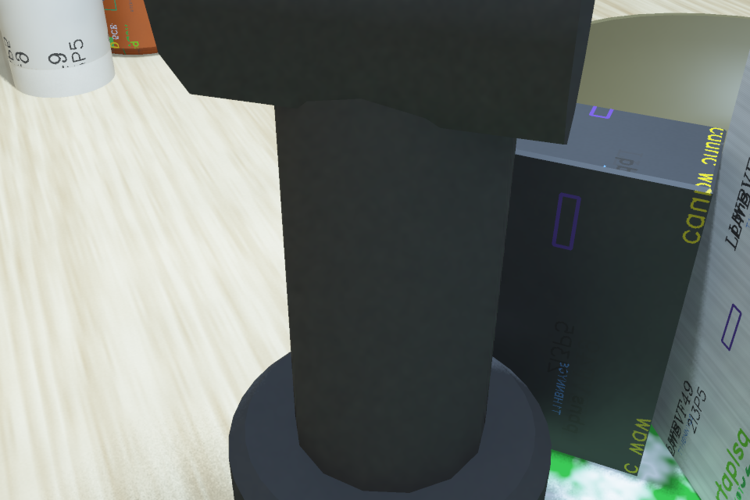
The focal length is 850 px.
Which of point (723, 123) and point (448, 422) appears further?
point (723, 123)

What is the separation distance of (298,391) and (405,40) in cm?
8.6

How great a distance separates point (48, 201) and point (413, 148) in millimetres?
249

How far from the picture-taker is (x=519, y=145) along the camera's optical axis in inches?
7.37

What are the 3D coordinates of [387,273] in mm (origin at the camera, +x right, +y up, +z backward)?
(2, -4, -142)

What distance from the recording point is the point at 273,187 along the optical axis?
0.35 metres

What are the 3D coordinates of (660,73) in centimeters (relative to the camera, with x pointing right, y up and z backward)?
(13.0, 8.1, -38.6)

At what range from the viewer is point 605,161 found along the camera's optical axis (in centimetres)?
18.2

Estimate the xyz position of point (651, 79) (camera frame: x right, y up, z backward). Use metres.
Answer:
(0.125, 0.078, -0.385)

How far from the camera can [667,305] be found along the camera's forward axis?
19.0cm

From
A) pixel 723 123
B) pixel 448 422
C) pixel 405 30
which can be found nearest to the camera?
pixel 405 30

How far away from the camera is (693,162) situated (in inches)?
7.14

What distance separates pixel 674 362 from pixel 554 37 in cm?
13.8

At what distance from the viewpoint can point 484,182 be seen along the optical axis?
138mm

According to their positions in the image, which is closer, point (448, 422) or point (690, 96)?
point (448, 422)

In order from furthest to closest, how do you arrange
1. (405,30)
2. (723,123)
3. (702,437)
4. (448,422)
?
(723,123) > (702,437) > (448,422) > (405,30)

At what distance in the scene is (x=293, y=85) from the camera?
12.5 centimetres

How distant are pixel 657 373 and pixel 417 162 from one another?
103 millimetres

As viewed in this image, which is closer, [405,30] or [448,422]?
[405,30]

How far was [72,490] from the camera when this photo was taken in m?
0.22

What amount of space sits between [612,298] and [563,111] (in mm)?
91

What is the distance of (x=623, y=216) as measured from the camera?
183 millimetres

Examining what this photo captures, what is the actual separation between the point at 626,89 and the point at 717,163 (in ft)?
0.69
